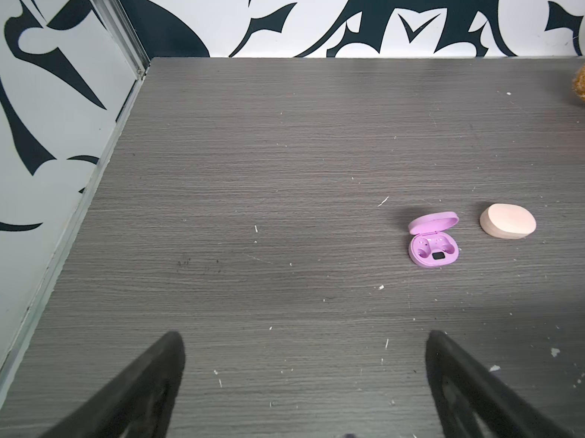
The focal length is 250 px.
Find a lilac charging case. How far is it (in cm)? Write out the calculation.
Location: (432, 246)
Opposite edges: (411, 240), (453, 239)
Size in the image = sqrt((453 - 411)^2 + (240 - 239)^2) = 42 px
Physical size: about 5.3 cm
Distance = focal length * physical size / size in the image = 250 * 5.3 / 42 = 31.5 cm
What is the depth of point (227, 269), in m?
0.322
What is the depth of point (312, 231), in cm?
34.6
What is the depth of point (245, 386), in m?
0.262
